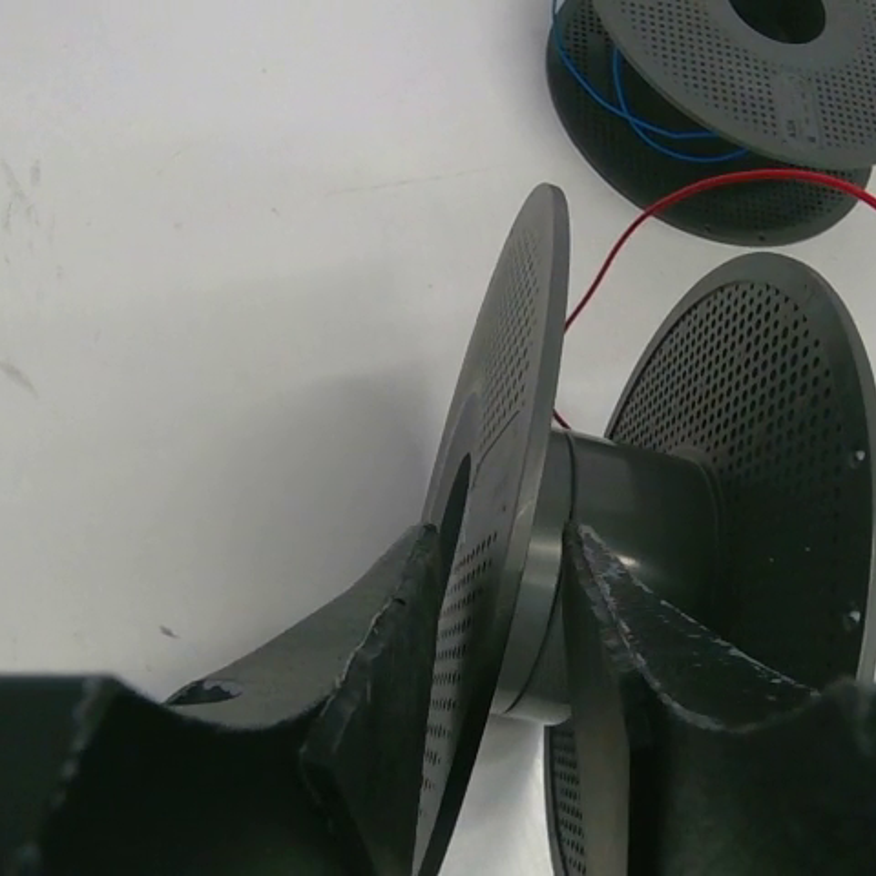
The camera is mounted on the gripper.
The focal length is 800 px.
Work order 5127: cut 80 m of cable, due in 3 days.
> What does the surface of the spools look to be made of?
They look like they are made of grey plastic.
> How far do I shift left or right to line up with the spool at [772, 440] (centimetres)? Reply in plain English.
Estimate: 6.3 cm to the right.
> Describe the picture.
A gripper's two dark jaws are positioned around the perforated flange of a grey spool on a white surface, with another spool and some red and blue wire nearby.
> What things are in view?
There are grey spools with perforated flanges, red wire, blue wire, dark gripper jaws and a white surface.
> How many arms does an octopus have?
An octopus has eight arms.
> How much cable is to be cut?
The work order calls for 80 m of cable.
